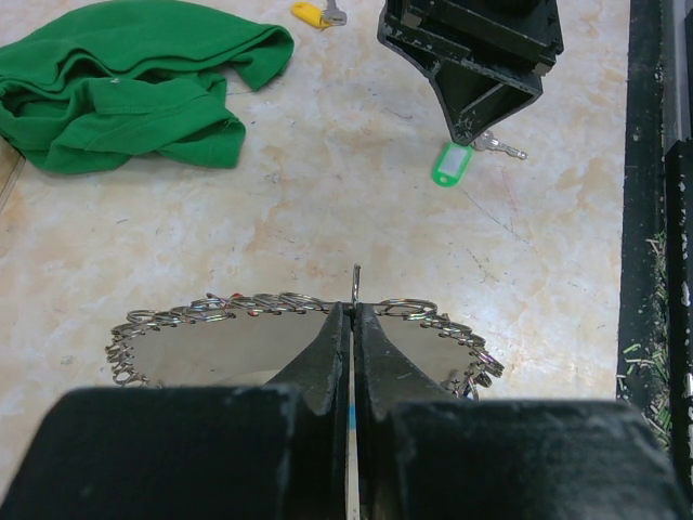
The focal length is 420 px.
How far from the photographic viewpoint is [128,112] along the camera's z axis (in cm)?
29.1

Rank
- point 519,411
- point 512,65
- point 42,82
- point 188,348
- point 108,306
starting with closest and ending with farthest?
1. point 519,411
2. point 188,348
3. point 512,65
4. point 108,306
5. point 42,82

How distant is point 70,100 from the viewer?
0.304 metres

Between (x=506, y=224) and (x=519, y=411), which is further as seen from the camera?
(x=506, y=224)

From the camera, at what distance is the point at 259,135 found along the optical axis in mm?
354

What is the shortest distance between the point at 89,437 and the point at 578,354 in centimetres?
29.6

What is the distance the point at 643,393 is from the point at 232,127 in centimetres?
35.4

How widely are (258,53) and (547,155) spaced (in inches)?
10.26

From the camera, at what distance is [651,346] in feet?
0.949

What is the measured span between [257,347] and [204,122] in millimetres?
201

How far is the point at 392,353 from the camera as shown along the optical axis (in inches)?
3.89

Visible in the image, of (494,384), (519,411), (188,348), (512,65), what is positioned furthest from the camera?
(494,384)

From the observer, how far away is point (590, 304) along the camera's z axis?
286mm

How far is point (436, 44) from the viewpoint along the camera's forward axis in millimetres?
223

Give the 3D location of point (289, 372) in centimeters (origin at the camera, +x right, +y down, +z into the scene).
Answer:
(-1.3, 2.3, 8.8)

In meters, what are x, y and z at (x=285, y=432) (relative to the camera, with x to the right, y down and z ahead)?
(-0.005, 0.014, 0.034)

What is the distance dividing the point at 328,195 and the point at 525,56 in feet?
0.532

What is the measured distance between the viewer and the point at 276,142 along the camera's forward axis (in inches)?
13.82

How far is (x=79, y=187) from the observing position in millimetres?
330

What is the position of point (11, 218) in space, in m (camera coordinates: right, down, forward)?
(-0.259, -0.032, 0.318)

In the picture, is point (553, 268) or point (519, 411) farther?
point (553, 268)

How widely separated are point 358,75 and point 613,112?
0.227 metres

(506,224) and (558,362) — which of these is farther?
(506,224)
